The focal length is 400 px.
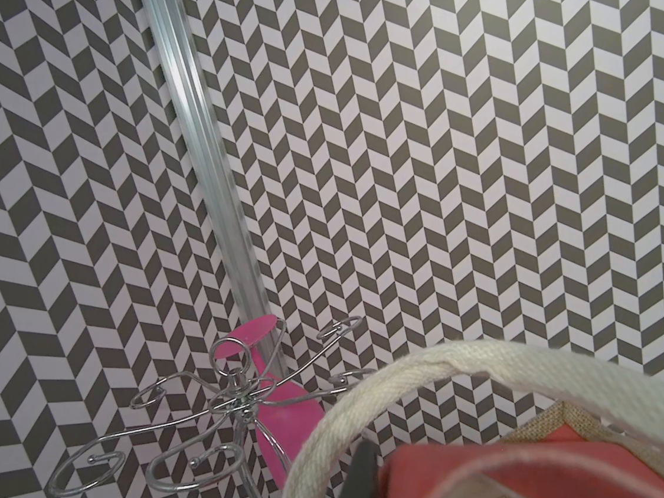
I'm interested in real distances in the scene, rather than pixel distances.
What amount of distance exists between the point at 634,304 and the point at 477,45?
30.5 centimetres

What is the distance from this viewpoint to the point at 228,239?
1.692ft

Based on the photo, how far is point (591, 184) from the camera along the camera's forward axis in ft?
1.270

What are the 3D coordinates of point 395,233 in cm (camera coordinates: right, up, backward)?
(7.8, 1.7, -47.0)

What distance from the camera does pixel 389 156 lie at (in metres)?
0.446

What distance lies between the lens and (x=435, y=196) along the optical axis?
0.442m

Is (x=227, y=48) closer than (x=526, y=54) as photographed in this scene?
No

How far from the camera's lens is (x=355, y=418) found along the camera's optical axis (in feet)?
0.321

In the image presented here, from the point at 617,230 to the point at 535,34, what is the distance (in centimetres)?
20.5

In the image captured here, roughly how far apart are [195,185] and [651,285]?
0.528 m

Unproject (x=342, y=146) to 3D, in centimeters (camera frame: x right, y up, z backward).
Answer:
(1.5, 11.3, -46.0)

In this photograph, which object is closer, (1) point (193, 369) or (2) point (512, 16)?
(2) point (512, 16)

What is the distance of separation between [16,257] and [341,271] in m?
0.317

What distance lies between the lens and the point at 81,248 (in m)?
0.367

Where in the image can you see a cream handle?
(437, 366)

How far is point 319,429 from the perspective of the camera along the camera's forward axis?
100mm

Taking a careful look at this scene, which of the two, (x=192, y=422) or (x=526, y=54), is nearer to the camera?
(x=526, y=54)

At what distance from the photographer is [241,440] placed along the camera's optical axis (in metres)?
0.361
